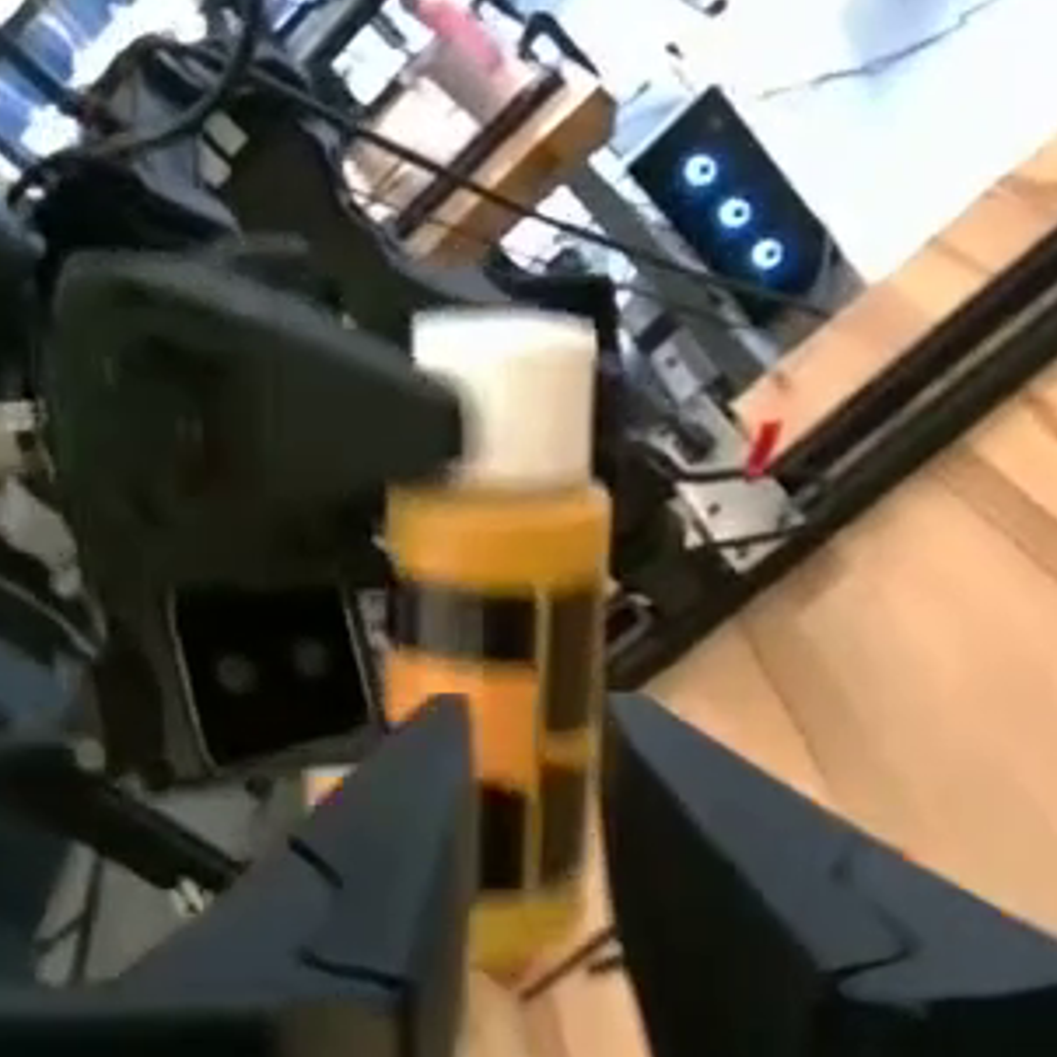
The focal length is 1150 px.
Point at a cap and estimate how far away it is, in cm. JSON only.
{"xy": [505, 355], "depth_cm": 15.5}
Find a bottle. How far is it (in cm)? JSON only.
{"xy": [498, 533], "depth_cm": 15.5}
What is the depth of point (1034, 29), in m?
2.345
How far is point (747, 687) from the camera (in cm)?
64.4
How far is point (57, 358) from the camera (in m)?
0.188
